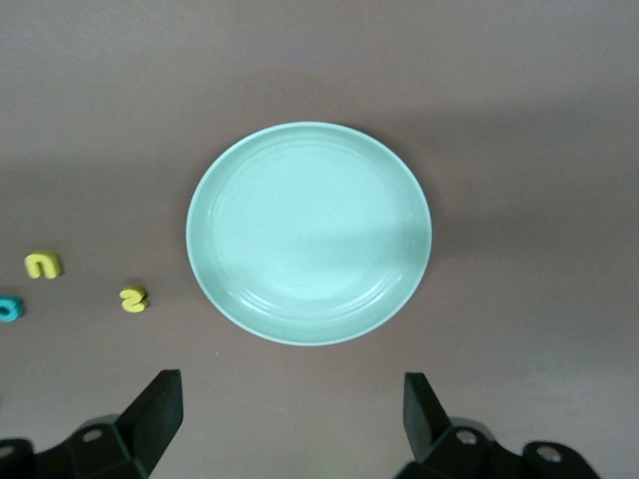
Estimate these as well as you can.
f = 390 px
- estimated depth of point (375, 23): 26.8cm
- Euclidean point (258, 55)–point (402, 53): 10.4cm
- farthest of point (283, 429) and point (392, 273): point (283, 429)
- point (559, 290) z-depth: 36.2cm
- point (364, 93) range from camera: 28.8cm
- point (258, 55) observed depth: 27.7cm
